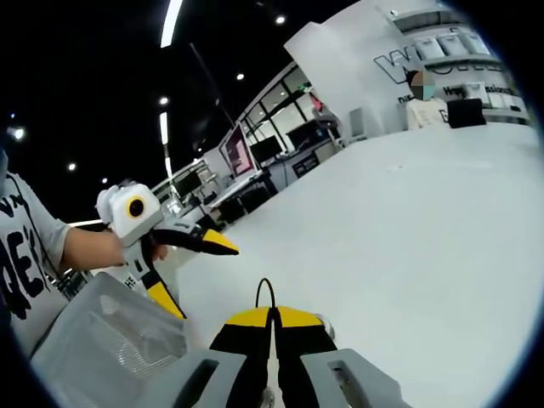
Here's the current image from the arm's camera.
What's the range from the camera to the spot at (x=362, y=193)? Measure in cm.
36.7 centimetres
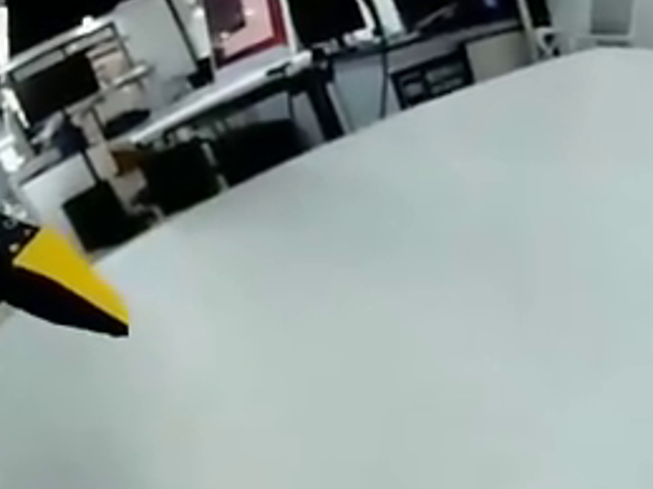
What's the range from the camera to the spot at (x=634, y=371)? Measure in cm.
18.0 centimetres
